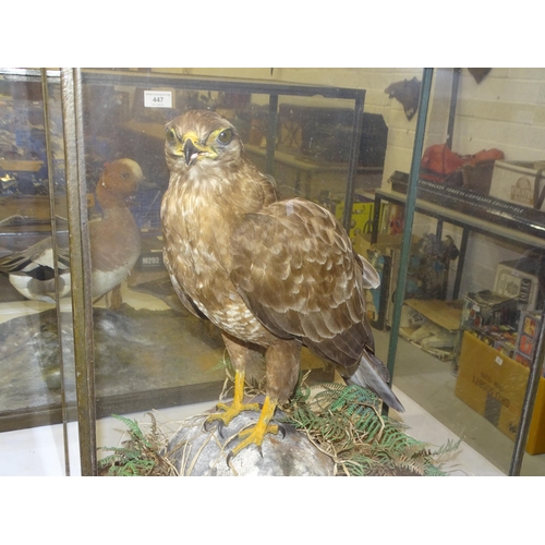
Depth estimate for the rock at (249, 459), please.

~1031mm

